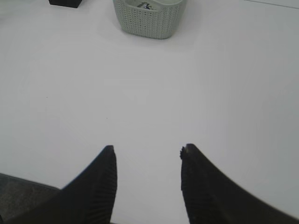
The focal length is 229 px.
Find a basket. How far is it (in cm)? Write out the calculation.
Pixel: (149, 21)
Opposite edges: (118, 19), (180, 19)
Size in the image = 180 - 118 = 62 px
True size ≈ 13.1 cm
Depth = focal length · true size / size in the image = 229 · 13.1 / 62 = 48.4 cm
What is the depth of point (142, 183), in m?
0.327
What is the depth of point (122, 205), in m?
0.309
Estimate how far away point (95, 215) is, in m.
0.075
